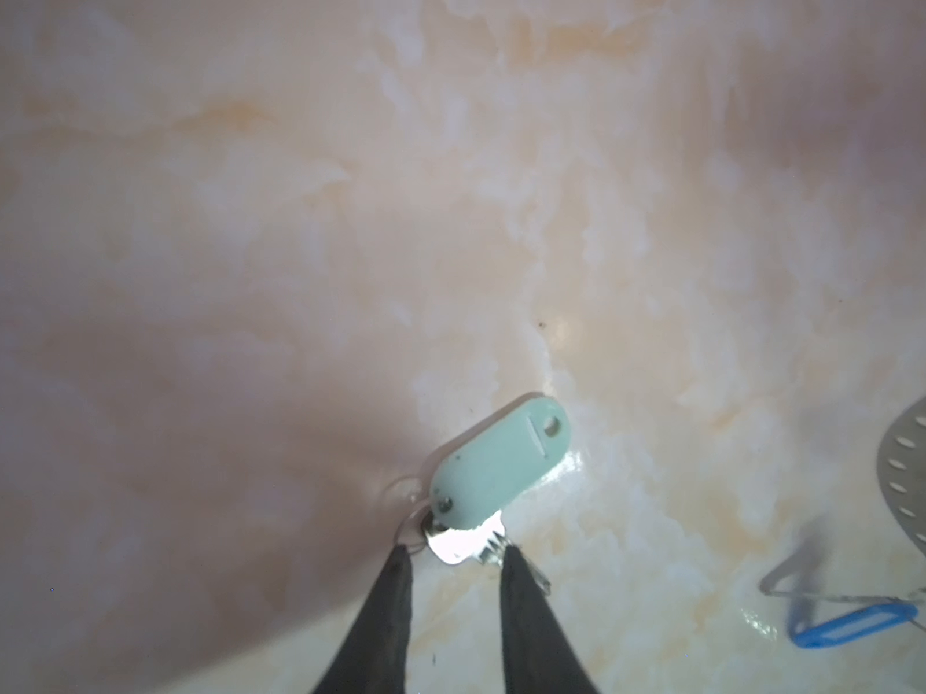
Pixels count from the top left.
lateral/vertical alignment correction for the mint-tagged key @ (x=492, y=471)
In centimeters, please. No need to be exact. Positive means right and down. (1, 0)
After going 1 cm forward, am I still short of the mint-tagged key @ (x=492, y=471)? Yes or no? yes
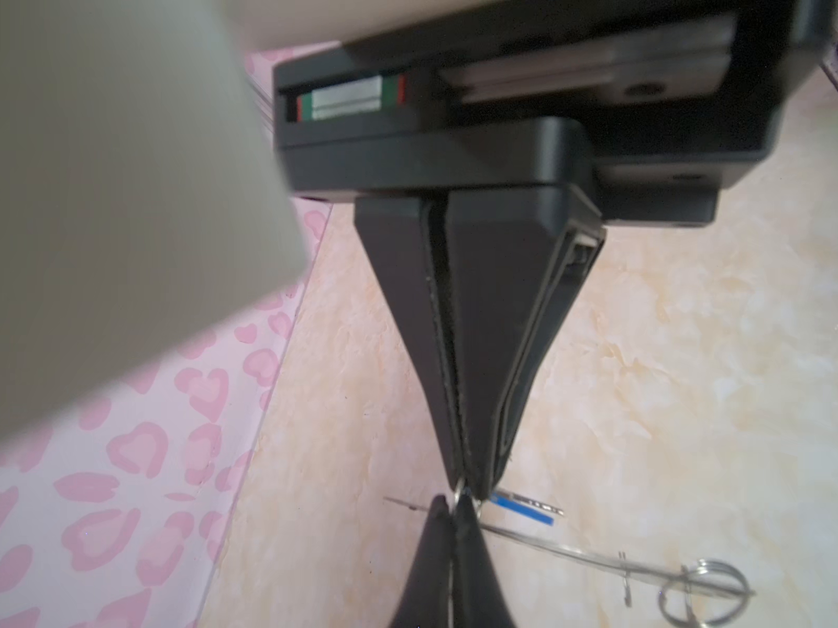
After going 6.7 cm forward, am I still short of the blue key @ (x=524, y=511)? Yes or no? yes
